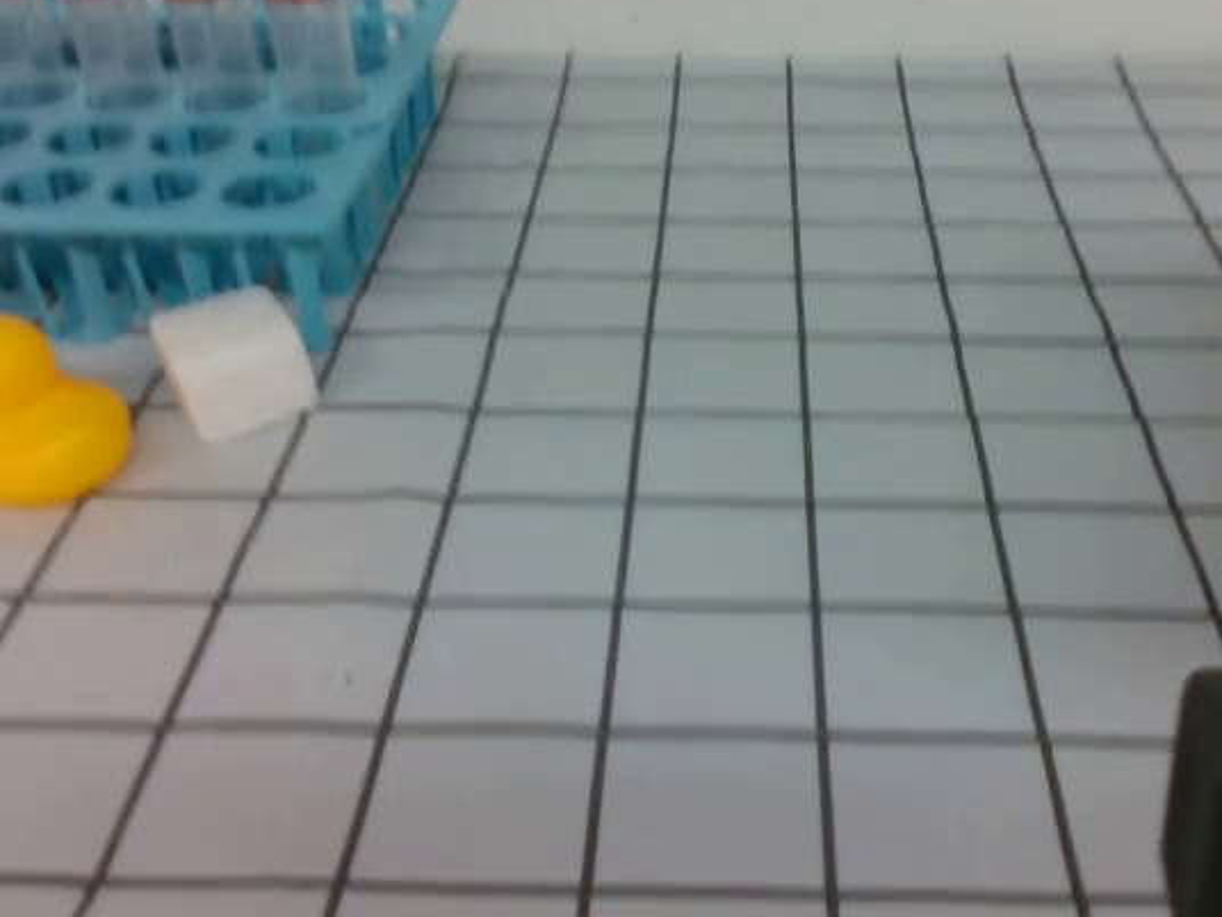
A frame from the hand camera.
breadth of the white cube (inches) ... 1.3
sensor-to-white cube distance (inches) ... 14.2
